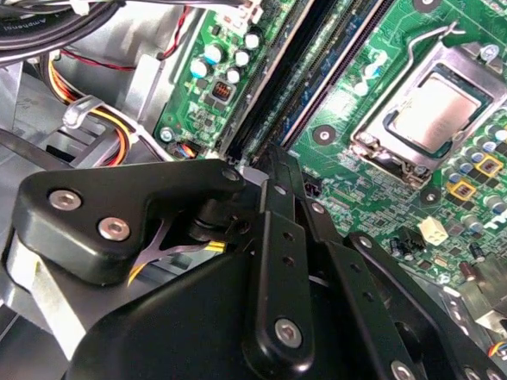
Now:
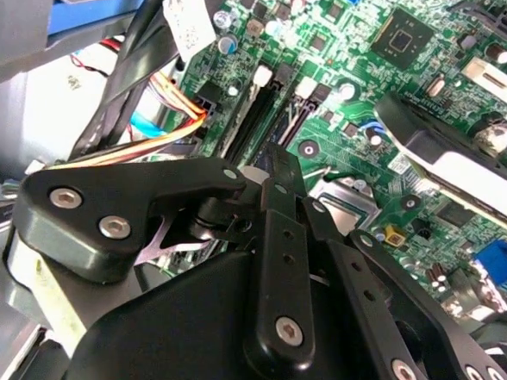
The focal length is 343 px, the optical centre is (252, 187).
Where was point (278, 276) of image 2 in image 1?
on the gripper
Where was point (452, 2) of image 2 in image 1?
out of view
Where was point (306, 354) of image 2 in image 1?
on the gripper
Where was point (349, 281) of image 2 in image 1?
on the gripper
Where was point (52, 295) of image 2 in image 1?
on the gripper
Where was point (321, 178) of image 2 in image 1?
[439, 42]
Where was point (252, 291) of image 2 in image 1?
on the gripper
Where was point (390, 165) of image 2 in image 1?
out of view
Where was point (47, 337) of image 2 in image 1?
hidden
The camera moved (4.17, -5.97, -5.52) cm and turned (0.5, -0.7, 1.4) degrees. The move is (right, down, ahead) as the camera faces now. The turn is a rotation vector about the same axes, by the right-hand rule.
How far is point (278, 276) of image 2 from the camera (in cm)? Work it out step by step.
Match in image 1: it moves with the camera, so can't triangulate
Estimated depth ≈ 7.6 cm
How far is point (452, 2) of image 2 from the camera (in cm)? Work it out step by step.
Match in image 1: out of view, so can't triangulate
Estimated depth ≈ 15.2 cm
